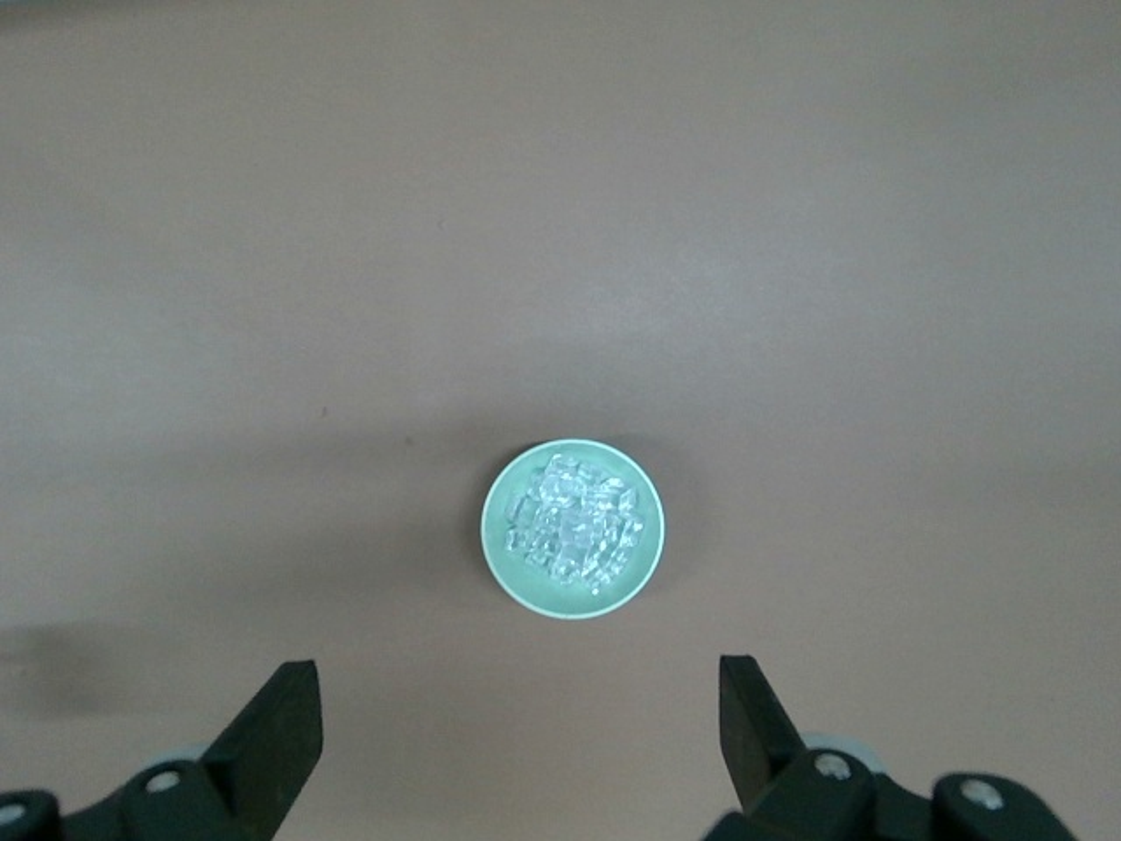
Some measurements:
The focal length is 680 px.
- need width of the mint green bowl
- 134 mm
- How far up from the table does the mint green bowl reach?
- 48 mm
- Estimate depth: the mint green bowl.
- 514 mm
